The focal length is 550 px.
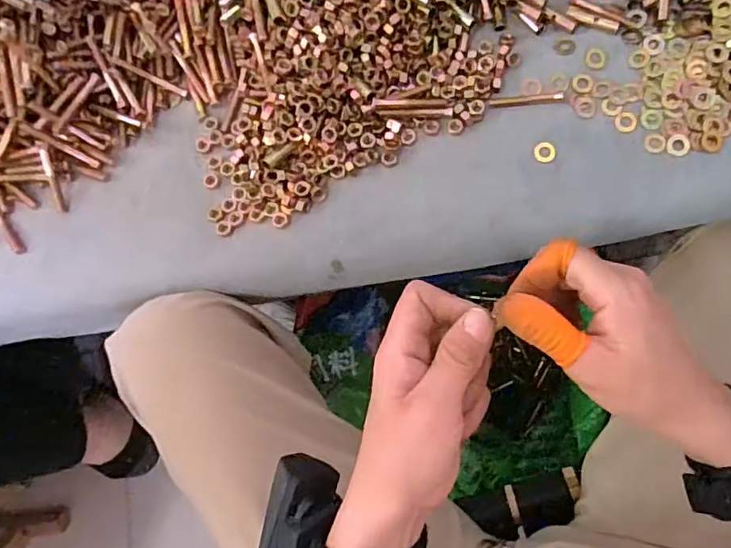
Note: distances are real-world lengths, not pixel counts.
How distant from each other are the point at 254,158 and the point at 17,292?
8.73 inches

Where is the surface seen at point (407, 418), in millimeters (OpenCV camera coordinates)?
(21, 68, 258)

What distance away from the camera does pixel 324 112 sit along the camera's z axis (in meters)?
0.435

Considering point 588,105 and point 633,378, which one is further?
point 588,105

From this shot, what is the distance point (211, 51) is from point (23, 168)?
17.9cm

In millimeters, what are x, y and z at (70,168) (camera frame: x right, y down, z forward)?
(-233, -85, 488)

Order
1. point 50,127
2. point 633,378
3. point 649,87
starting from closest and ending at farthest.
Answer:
point 633,378, point 649,87, point 50,127

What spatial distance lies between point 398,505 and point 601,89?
337 mm

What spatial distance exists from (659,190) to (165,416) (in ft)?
1.330

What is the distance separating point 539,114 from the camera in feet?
1.342

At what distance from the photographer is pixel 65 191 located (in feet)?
1.603

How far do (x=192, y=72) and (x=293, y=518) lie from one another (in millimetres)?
361

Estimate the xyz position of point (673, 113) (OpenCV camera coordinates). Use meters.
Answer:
(0.234, -0.121, 0.386)

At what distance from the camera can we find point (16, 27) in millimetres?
468

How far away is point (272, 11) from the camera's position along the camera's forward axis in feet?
1.430

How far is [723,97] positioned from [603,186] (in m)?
0.110

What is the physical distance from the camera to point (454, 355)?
0.264 metres

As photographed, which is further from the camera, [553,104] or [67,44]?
[67,44]

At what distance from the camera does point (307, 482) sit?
0.996ft

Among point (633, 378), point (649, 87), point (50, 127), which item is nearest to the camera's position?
point (633, 378)

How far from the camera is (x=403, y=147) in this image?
434 mm

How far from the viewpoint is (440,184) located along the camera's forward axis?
0.428 metres
